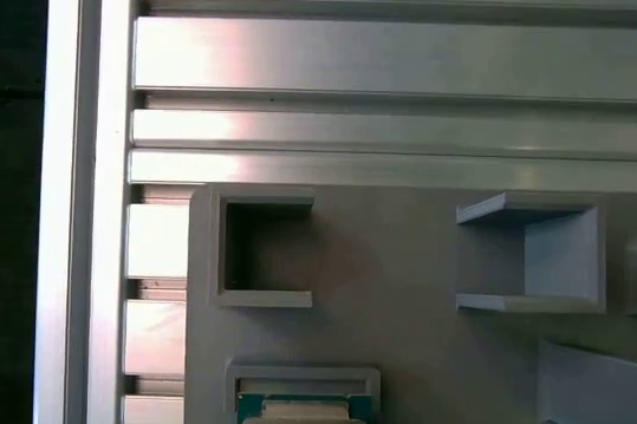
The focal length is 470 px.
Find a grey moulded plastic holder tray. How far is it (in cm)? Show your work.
Pixel: (530, 246)
Edges: (459, 252), (604, 252)
Span in the image = 604 − 459 = 145 px
True span ≈ 5.1 cm
Distance from the camera = focal length × true span / span in the image = 470 × 5.1 / 145 = 16.5 cm
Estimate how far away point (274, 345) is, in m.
0.187
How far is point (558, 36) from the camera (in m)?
0.195
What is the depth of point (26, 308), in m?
1.035
